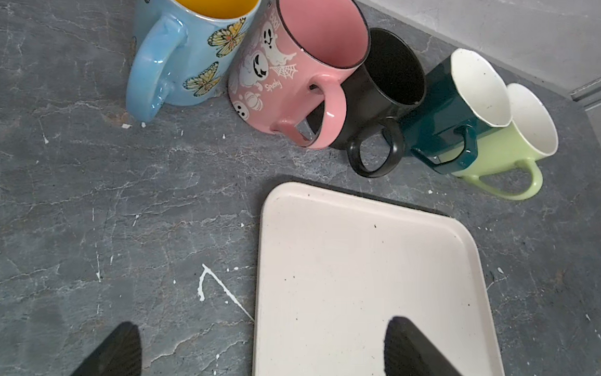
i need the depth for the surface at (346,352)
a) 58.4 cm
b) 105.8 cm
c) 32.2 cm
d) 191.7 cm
c)
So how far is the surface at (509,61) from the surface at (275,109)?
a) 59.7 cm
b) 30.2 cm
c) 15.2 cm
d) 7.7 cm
a)
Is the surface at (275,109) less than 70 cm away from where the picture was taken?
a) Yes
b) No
a)
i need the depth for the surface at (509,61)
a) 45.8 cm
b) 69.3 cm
b)
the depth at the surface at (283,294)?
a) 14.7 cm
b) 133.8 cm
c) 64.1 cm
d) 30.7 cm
d)
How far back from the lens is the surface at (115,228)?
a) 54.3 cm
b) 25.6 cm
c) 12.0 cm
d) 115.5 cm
b)
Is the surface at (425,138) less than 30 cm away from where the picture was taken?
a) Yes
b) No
b)
